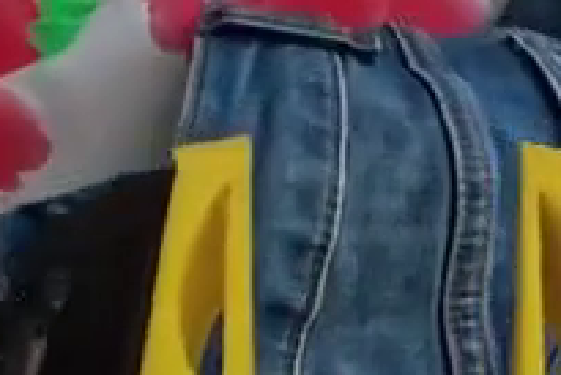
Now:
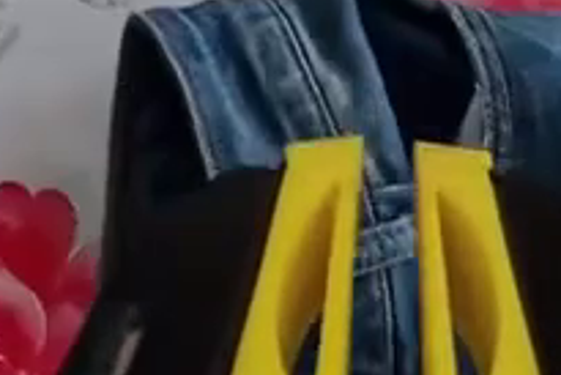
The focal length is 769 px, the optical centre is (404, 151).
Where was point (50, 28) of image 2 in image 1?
out of view
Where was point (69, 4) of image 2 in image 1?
out of view
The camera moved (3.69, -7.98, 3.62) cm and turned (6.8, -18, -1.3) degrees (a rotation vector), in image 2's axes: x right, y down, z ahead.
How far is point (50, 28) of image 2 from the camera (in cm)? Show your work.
In image 1: out of view, so can't triangulate
Depth ≈ 32.2 cm
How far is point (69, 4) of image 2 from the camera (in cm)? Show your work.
In image 1: out of view, so can't triangulate
Depth ≈ 32.7 cm
